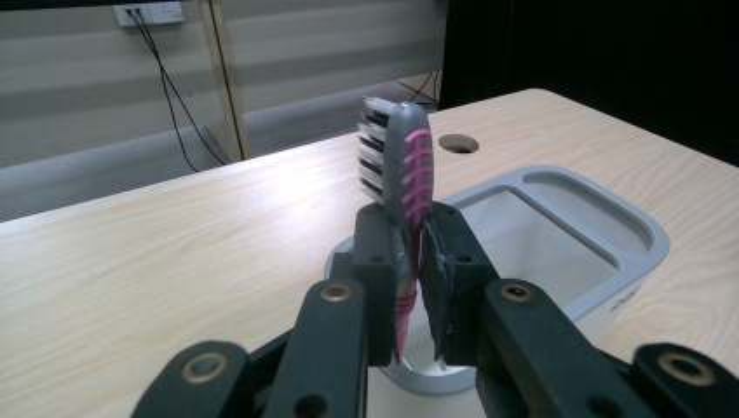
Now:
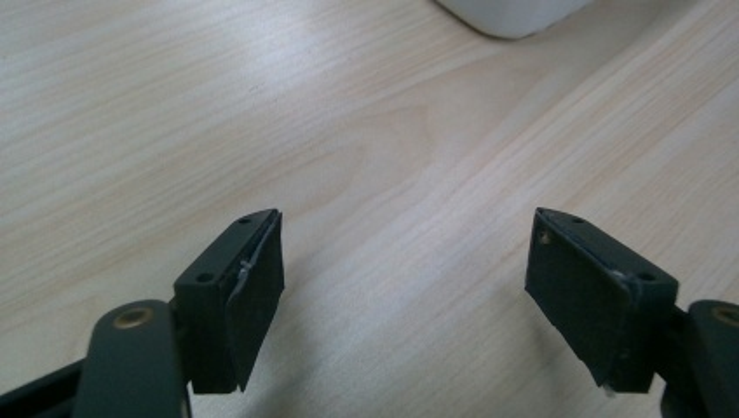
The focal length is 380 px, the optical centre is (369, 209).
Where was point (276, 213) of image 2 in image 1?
on the gripper
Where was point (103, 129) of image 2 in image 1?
out of view
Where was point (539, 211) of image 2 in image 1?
on the gripper
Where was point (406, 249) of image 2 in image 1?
out of view
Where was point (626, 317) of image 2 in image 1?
on the gripper
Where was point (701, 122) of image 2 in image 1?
out of view
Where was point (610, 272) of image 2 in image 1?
on the gripper
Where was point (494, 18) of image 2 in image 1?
out of view
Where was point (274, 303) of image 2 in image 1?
on the gripper
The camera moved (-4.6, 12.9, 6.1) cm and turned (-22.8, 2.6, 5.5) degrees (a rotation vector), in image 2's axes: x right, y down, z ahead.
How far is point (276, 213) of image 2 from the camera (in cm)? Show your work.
In image 1: it moves with the camera, so can't triangulate
Estimated depth ≈ 9.5 cm
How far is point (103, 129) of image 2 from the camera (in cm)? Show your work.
In image 1: out of view, so can't triangulate
Estimated depth ≈ 14.3 cm
